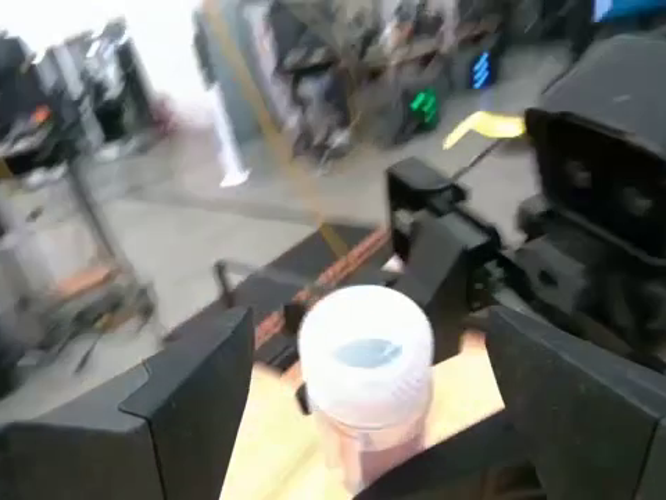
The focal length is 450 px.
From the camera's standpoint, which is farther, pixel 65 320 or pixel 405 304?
pixel 65 320

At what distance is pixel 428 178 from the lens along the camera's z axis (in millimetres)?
188

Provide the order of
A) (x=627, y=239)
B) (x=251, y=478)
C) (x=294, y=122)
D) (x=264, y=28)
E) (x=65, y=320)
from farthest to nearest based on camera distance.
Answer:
(x=294, y=122)
(x=264, y=28)
(x=65, y=320)
(x=251, y=478)
(x=627, y=239)

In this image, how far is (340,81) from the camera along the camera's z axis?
4539 millimetres

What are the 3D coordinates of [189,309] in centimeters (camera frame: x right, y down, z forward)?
(-79.0, 32.4, 245.3)

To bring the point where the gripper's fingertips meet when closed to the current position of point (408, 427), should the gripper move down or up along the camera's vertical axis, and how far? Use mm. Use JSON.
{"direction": "down", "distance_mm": 23}

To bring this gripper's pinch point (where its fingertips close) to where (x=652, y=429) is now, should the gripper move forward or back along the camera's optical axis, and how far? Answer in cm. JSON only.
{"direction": "back", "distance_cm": 5.0}

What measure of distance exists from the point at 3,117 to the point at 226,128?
2515mm

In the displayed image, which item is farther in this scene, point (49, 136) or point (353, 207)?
point (353, 207)

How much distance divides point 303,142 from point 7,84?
2852 mm

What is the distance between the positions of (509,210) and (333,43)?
259.5 centimetres

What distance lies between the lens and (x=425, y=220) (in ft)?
0.562

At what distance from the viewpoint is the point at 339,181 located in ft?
12.921

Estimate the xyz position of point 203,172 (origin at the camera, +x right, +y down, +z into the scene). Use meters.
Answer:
(-1.454, -0.861, 5.013)

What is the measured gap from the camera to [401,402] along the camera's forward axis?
0.098 metres

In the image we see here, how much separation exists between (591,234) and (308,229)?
2980 millimetres

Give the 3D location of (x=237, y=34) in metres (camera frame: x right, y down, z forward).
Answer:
(-1.049, -2.373, 4.925)

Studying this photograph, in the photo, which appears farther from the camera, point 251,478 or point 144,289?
point 144,289

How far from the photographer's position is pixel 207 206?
3999 millimetres

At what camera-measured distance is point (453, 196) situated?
0.185 meters

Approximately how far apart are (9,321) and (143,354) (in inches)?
37.40

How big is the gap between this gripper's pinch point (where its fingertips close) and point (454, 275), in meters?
0.059

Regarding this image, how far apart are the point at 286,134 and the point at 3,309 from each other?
2.989m

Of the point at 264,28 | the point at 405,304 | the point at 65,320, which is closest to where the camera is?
the point at 405,304

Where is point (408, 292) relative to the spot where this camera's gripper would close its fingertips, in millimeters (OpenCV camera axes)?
(18, -5, 49)

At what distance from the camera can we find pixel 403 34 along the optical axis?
4752 millimetres

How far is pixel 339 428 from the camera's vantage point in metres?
0.102
